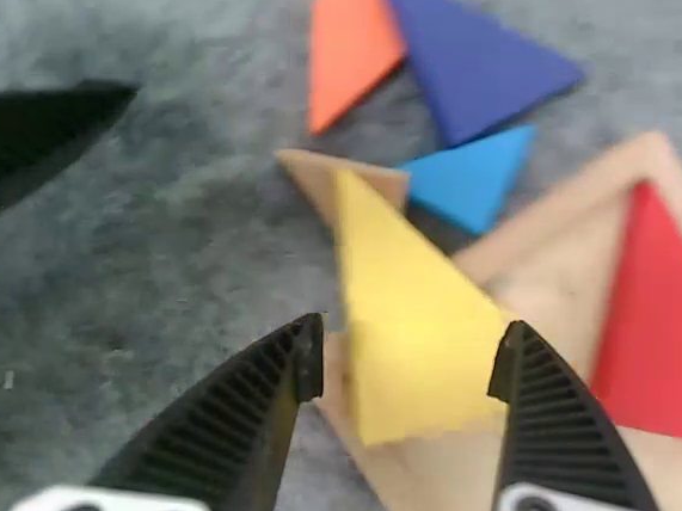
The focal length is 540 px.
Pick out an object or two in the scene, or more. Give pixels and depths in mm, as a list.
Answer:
- red triangle (664,306): 160 mm
- yellow triangle (407,319): 143 mm

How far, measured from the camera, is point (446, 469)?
0.159m

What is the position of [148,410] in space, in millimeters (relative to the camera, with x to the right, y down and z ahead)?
(-51, 41, 147)

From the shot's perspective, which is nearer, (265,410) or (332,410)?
(265,410)

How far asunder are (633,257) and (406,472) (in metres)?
0.090

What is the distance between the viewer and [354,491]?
0.516 feet

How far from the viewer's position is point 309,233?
153mm

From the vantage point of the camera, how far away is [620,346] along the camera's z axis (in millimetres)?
158

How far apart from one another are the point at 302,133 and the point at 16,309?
0.088 metres

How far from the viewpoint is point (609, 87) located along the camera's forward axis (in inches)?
6.54

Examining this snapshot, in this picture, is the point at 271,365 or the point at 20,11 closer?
the point at 271,365

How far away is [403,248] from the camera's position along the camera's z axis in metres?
0.142

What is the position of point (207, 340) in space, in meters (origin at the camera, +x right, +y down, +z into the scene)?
(-0.036, 0.023, 0.149)

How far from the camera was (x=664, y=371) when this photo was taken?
160 millimetres

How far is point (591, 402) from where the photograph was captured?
94 mm

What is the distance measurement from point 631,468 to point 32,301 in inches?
5.45
